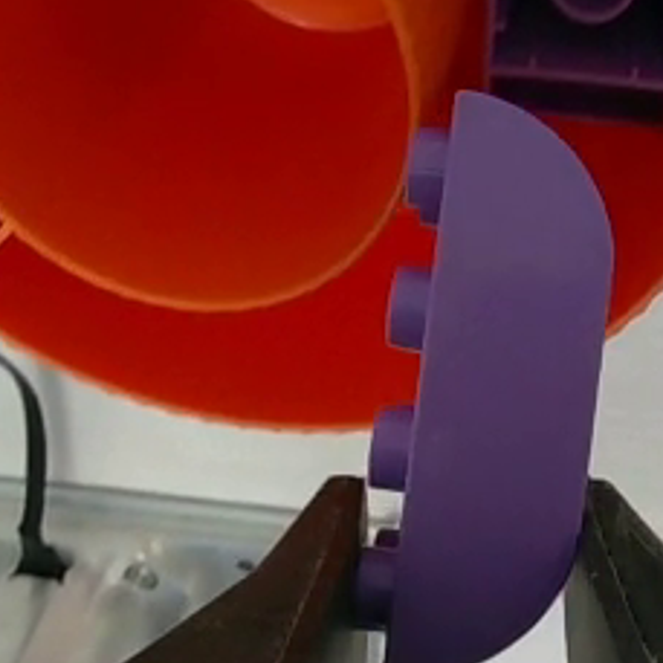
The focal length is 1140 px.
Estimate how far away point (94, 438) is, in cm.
33.3
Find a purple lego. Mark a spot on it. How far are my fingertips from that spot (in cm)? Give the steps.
Where the fingertips would meet: at (465, 504), depth ≈ 14.9 cm
Purple lego: at (508, 322), depth ≈ 12.1 cm
Forward = object depth − fingertip depth = 12.1 − 14.9 = -2.8 cm
Right of the fingertips ≈ 0.5 cm
Down from the fingertips ≈ -2.3 cm
Straight-line distance = √(forward² + right² + down²) = √((-2.8)² + 0.5² + (-2.3)²) = 3.7 cm
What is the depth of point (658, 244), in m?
0.17
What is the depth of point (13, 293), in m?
0.19
